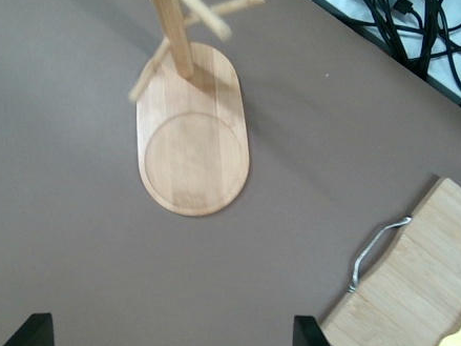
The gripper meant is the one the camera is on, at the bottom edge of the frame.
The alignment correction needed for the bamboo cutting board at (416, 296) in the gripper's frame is 26.3 cm to the right and 9.4 cm down.
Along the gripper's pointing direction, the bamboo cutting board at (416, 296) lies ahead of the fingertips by 29.9 cm.
